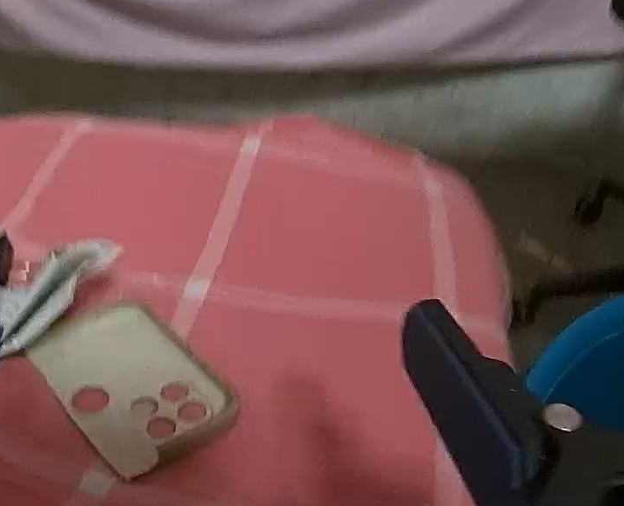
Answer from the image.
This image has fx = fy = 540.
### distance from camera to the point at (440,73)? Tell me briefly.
About 103.0 cm.

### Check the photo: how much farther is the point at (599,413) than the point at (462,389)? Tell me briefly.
22.7 cm behind.

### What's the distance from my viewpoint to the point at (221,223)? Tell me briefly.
Somewhere near 24.9 cm.

